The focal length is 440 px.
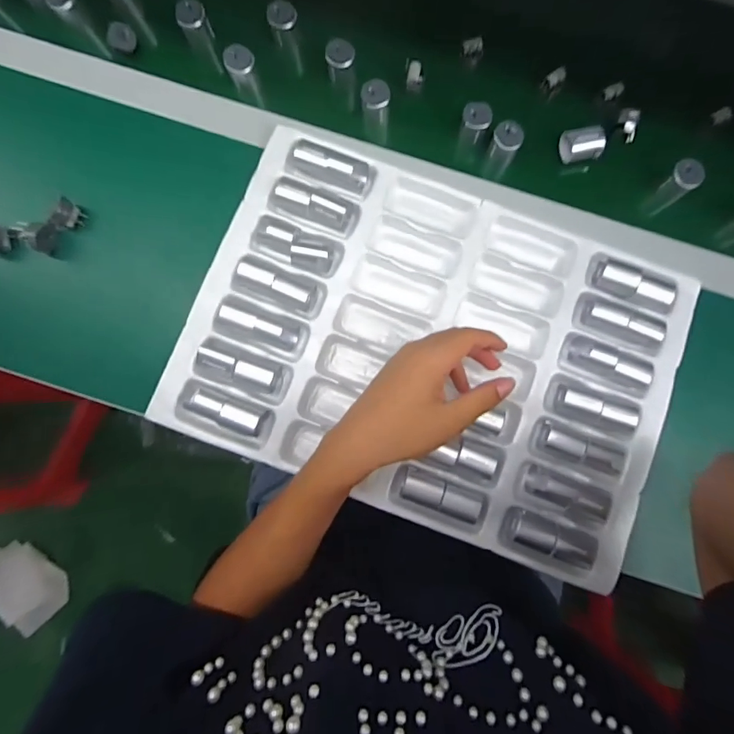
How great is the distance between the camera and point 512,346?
43.6 centimetres

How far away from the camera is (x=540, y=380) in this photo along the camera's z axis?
420 mm

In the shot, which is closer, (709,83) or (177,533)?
(709,83)

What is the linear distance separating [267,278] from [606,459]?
1.170 feet

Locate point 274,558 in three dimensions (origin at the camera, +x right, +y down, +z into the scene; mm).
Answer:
(-73, 153, 371)

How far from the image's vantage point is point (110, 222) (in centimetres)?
58.9

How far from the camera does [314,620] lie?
0.332 meters

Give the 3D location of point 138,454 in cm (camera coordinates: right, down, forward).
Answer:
(-55.5, 21.0, 113.5)

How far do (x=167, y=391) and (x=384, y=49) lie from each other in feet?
1.928

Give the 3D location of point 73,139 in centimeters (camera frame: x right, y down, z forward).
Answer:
(-34.6, -27.1, 53.2)

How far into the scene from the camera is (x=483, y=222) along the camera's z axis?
16.77 inches

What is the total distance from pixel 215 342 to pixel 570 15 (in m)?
0.607

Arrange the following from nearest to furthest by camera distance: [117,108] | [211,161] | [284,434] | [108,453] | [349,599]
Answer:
1. [349,599]
2. [284,434]
3. [117,108]
4. [211,161]
5. [108,453]

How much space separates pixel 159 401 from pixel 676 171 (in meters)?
0.557

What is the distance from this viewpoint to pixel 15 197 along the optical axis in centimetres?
51.0

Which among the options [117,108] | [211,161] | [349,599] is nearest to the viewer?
[349,599]

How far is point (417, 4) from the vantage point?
60.3 centimetres

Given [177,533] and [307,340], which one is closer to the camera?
[307,340]

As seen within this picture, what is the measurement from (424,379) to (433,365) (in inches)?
0.53

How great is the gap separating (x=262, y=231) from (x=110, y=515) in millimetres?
991

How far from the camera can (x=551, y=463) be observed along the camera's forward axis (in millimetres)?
412

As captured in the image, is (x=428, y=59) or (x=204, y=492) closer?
(x=428, y=59)

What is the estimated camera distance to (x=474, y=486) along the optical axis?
0.410 metres
